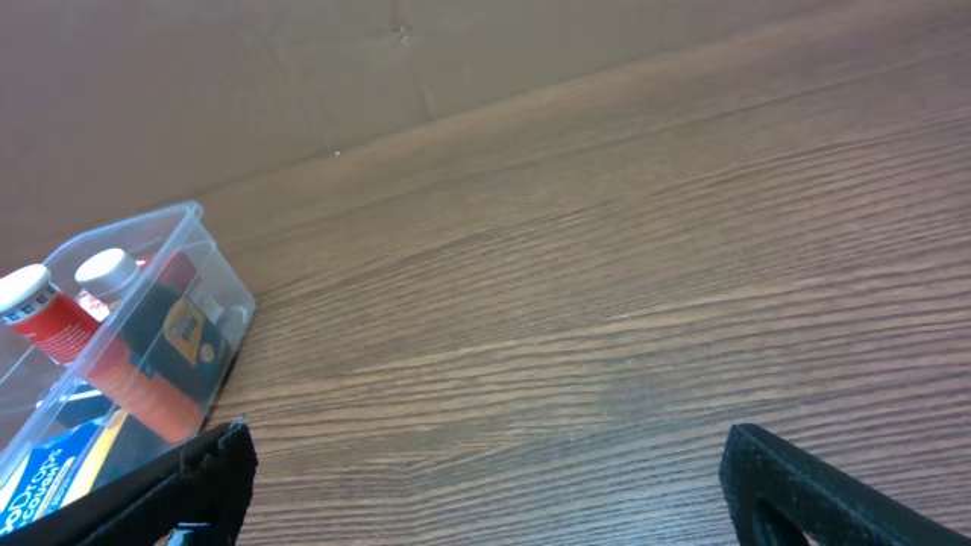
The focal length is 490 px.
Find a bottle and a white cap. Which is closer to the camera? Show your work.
Bottle: pixel (41, 313), depth ~ 26.1 cm
White cap: pixel (106, 275), depth ~ 29.8 cm
Depths: 26.1 < 29.8
Answer: bottle
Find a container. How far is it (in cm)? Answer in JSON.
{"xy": [32, 381], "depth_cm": 35.5}
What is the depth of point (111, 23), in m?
0.540
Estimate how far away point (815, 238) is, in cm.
30.0
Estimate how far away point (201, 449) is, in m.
0.080
